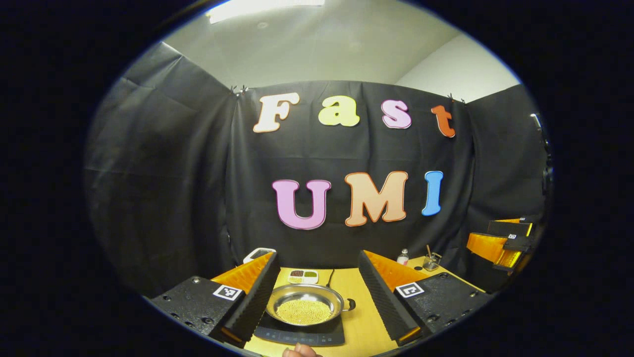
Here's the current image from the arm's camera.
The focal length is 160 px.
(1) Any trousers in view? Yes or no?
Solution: No.
(2) Estimate the distance that separates the small divided dish located at column 303, row 276 and pixel column 281, row 121.
Solution: 95.6 centimeters.
